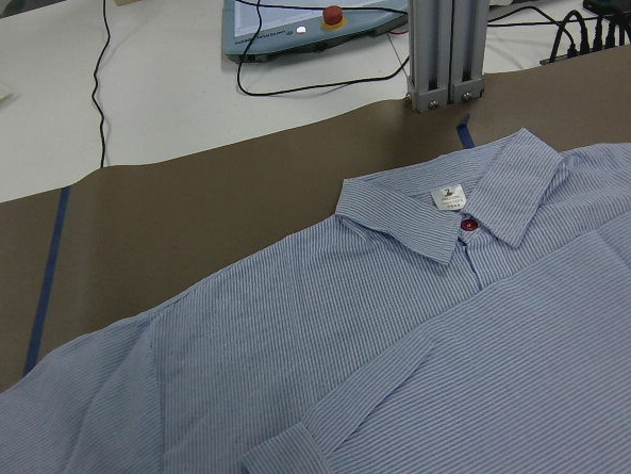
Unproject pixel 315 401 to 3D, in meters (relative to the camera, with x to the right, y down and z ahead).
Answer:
(0.000, 0.112, 0.336)

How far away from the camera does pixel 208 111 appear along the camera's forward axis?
719mm

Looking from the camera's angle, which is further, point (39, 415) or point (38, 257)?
point (38, 257)

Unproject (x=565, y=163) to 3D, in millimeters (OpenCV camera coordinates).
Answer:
(211, -62, 414)

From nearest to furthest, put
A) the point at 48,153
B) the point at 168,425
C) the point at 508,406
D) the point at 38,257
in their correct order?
the point at 508,406 → the point at 168,425 → the point at 38,257 → the point at 48,153

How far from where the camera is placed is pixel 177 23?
88.2cm

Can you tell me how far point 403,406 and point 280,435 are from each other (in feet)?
0.275

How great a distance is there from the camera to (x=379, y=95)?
2.201ft

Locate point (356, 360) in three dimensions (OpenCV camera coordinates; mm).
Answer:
(29, 87, 348)

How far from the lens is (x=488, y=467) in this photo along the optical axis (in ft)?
0.964

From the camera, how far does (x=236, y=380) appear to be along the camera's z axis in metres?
0.356

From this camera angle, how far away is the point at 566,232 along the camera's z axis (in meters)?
0.376

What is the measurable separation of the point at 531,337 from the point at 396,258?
113 mm

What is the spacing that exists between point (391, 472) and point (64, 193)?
1.366ft

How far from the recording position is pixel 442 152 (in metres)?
0.445

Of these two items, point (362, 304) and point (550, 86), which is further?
point (550, 86)

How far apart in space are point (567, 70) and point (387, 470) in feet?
1.327

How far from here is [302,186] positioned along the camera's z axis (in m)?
0.454

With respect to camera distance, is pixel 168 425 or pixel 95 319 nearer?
pixel 168 425

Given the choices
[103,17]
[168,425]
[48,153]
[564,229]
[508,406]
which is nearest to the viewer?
[508,406]

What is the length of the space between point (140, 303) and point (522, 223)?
0.318 m

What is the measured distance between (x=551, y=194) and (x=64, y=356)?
409mm

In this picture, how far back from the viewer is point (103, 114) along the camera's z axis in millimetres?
763
